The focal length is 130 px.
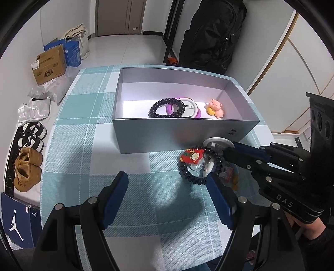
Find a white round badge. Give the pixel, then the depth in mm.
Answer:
(217,142), 151 mm

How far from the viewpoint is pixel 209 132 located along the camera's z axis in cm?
14.2

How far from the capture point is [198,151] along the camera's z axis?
0.474ft

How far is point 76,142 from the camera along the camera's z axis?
0.465ft

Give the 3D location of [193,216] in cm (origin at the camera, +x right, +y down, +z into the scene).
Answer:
(3.0, 8.5, 12.7)

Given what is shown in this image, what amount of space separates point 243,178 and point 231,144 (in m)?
0.065

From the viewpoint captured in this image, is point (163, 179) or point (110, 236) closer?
point (110, 236)

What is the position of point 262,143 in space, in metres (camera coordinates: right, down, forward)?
(0.199, 0.001, 0.212)

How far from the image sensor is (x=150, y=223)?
0.380 feet

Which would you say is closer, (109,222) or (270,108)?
(109,222)

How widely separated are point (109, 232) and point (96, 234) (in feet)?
0.260

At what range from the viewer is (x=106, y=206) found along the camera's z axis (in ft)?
0.215

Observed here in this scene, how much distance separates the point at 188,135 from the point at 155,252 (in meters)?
0.136

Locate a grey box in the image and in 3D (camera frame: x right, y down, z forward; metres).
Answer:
(167, 133), at (0.000, -0.009, 0.130)

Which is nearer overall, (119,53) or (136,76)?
(136,76)

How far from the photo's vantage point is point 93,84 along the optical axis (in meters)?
0.204

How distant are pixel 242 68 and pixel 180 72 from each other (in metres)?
0.392

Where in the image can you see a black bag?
(211,35)

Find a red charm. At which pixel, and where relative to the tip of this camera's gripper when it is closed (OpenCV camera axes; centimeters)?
(192, 155), offset (3.0, -1.9, 1.5)

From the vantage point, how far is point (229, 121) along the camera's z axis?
0.130 m

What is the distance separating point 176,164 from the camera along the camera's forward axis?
15.8cm

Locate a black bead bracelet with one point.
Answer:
(167, 108)
